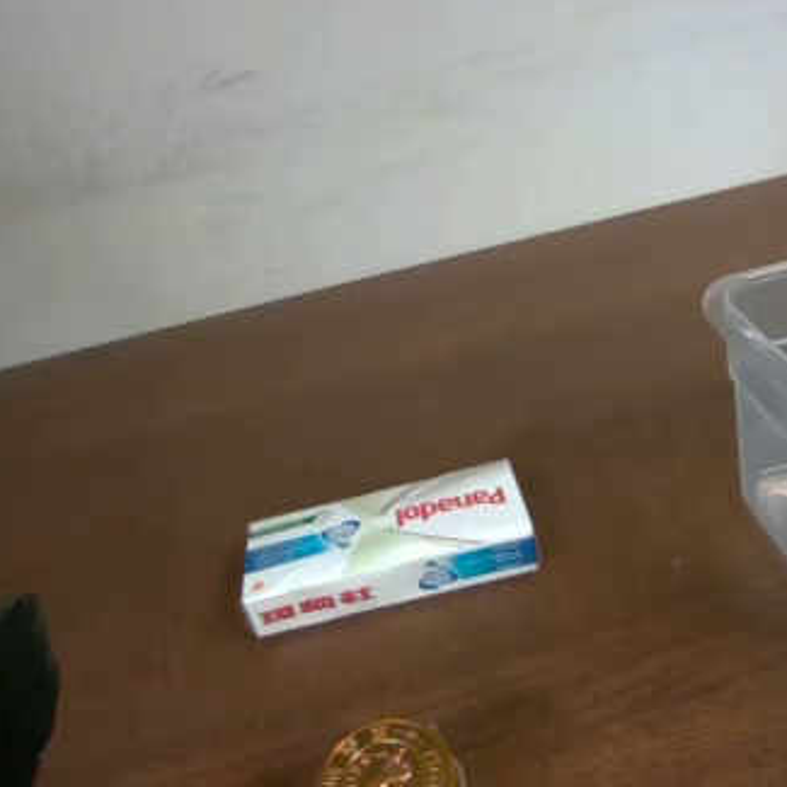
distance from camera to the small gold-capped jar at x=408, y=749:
214 mm.
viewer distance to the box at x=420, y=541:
326 mm.
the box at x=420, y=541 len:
121 mm.
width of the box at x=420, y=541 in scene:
48 mm.
